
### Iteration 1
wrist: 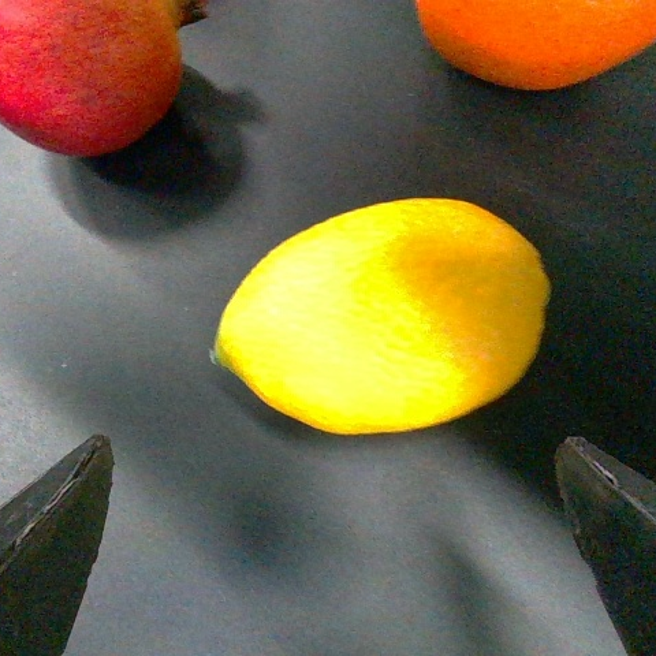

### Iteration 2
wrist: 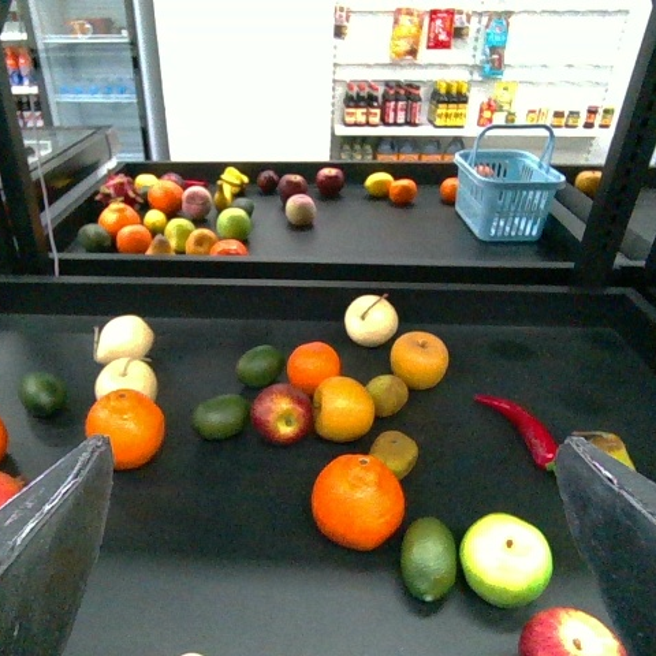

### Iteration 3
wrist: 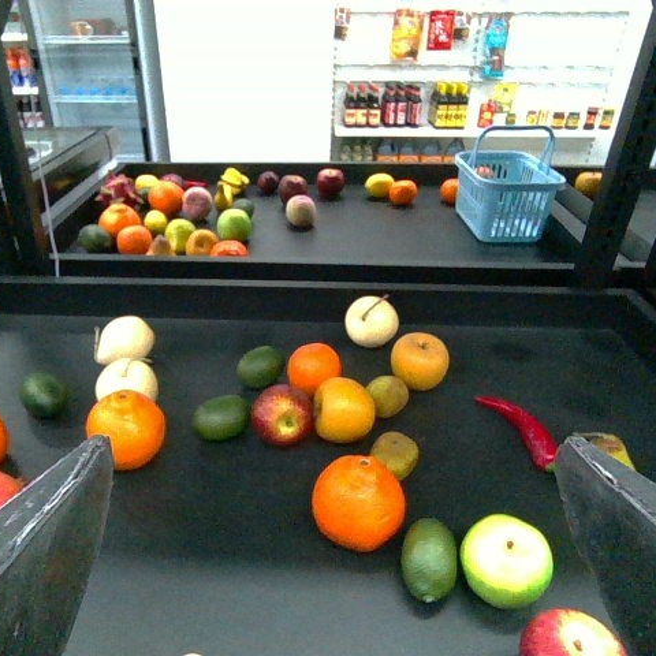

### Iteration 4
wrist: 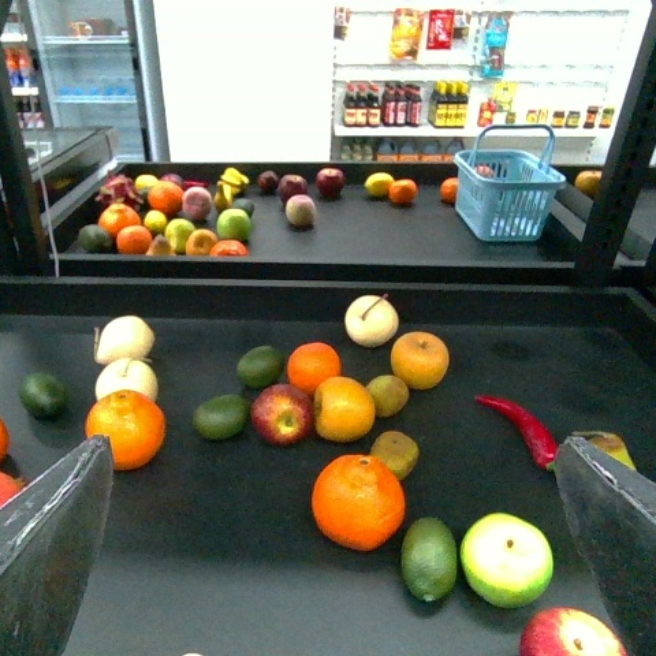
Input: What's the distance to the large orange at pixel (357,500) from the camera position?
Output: 0.545 metres
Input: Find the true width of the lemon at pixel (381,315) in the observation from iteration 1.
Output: 0.054 metres
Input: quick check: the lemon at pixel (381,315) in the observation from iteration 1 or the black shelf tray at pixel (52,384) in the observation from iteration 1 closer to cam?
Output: the lemon
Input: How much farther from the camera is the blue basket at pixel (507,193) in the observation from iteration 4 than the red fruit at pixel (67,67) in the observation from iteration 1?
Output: 1.094 metres
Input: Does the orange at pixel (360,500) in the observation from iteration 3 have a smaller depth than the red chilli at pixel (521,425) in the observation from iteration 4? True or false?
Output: true
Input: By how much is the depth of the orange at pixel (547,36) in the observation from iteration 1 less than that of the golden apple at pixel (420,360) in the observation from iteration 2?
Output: 0.630 metres
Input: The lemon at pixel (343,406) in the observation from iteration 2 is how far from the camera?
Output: 0.687 metres
